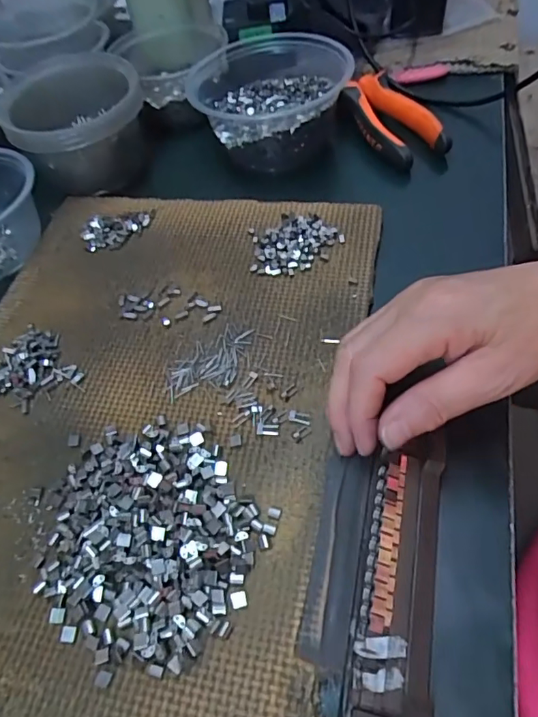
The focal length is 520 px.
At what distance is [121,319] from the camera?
0.355m

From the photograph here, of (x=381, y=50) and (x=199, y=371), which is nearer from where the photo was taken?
(x=199, y=371)

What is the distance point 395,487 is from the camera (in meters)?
0.250

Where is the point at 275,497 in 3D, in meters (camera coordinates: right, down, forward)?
(0.003, 0.073, 0.269)

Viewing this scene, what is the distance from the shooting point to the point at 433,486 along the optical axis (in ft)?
0.835

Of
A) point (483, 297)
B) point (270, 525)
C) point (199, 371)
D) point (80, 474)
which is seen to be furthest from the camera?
point (199, 371)

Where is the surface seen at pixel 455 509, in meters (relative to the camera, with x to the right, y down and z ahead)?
(0.094, 0.076, 0.260)

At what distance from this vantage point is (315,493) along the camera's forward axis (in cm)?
26.8

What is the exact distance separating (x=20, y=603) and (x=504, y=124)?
0.496 metres

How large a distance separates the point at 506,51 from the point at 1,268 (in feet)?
1.650

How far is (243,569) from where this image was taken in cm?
24.6

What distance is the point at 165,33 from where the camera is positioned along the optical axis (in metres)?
0.513

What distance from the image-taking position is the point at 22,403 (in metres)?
0.321

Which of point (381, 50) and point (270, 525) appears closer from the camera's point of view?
point (270, 525)

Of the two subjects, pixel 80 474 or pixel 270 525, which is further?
pixel 80 474

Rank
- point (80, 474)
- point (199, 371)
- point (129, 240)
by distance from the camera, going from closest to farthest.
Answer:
point (80, 474)
point (199, 371)
point (129, 240)

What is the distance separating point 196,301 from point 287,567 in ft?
0.613

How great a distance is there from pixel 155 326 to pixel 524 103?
41.1 cm

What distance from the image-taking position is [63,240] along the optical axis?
16.24 inches

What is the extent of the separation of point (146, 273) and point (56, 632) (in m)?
0.238

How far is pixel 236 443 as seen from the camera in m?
0.285

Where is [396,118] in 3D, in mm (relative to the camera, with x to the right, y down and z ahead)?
(112, -211, 460)

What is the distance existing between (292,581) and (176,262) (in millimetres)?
239
